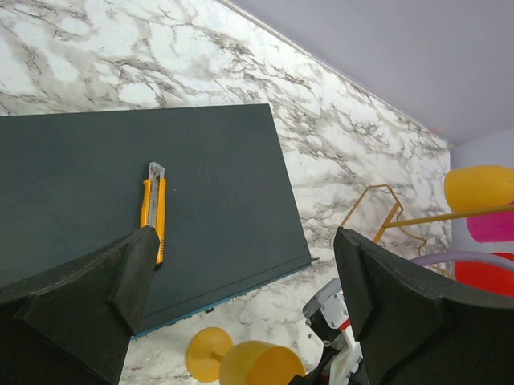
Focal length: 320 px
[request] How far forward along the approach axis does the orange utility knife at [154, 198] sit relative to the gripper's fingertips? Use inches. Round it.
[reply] 7
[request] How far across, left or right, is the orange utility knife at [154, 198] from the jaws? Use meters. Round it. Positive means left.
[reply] 0.13
